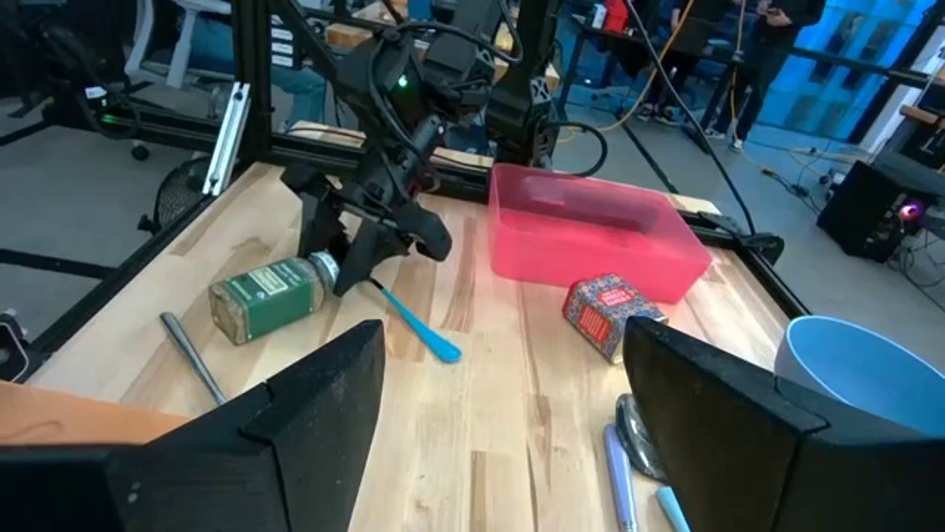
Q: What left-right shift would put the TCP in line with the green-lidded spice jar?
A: Left by 170 mm
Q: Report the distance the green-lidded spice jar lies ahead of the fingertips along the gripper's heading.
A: Approx. 259 mm
